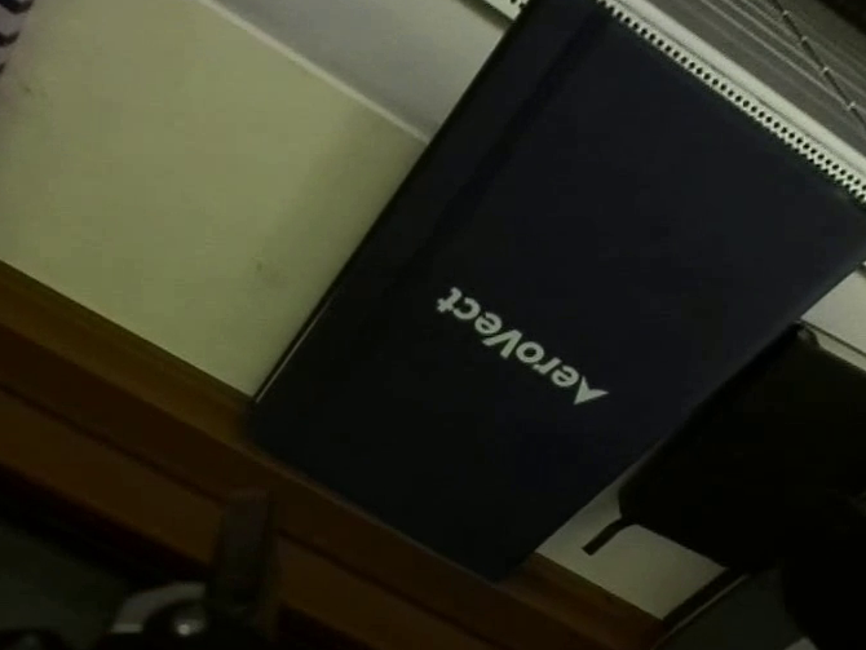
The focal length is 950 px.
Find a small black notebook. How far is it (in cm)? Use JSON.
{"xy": [612, 237], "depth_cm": 32.7}
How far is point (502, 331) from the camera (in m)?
0.35
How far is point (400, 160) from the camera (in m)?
0.34
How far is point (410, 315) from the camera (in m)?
0.36
